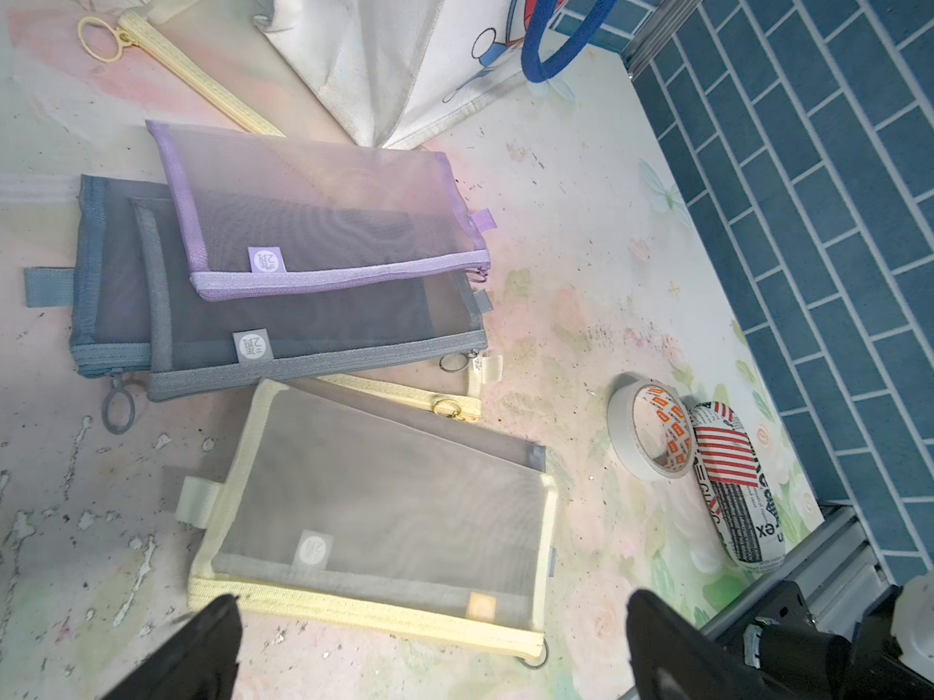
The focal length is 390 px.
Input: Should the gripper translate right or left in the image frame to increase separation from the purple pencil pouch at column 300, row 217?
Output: Right
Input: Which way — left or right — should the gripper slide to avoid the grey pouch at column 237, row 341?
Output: Right
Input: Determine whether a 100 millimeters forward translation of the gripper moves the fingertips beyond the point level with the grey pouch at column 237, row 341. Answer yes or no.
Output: No
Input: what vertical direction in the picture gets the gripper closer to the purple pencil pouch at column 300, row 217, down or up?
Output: Up
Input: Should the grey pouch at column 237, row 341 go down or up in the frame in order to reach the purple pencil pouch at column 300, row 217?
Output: Up
